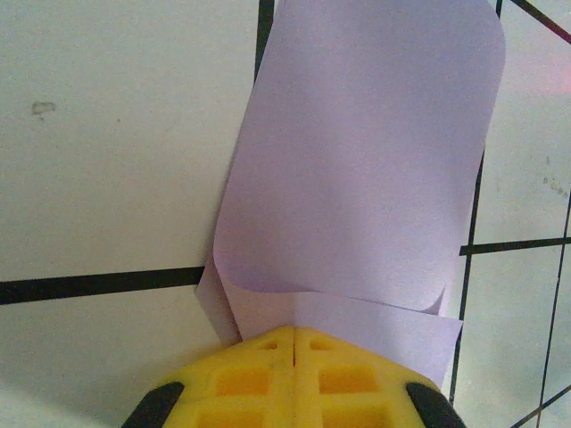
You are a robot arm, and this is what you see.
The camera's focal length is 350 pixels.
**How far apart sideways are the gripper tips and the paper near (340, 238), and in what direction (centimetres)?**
right 1.5 cm

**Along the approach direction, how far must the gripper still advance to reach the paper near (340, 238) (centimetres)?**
roughly 1.9 cm

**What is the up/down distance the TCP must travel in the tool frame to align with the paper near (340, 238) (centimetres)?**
up 2.2 cm

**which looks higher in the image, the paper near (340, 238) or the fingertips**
the paper near (340, 238)

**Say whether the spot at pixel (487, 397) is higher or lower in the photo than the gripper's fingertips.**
lower

